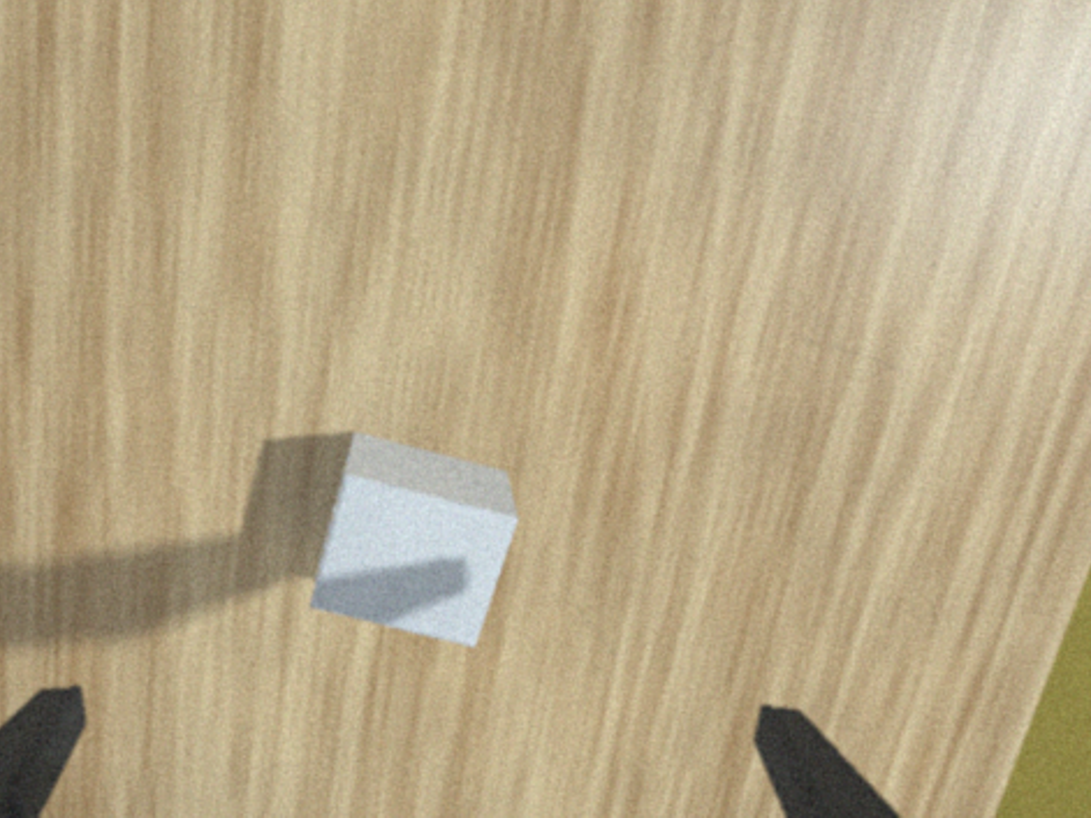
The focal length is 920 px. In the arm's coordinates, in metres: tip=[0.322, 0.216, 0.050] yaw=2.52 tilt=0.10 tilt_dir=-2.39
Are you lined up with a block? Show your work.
Block: at (415, 541)
Going straight down, the gripper lands at: (422, 545)
Error right in the image ~ -0.001 m
Error up in the image ~ 0.002 m
Image right, in the arm's axes = (cos(yaw), sin(yaw)) = (cos(2.52), sin(2.52)) = (-0.813, 0.582)
Image up, in the arm's axes = (-sin(yaw), cos(yaw)) = (-0.582, -0.813)
Move = error right * image right + error up * image up = -0.001 * (-0.813, 0.582) + 0.002 * (-0.582, -0.813) = (0.000, -0.002) m
Target = tip + move = (0.322, 0.216) + (0.000, -0.002) = (0.322, 0.214) m
Length of the move = sqrt(0.000**2 + (-0.002)**2) = 0.002 m
Lined up (within 0.02 m)? 0.002 < 0.02, so yes
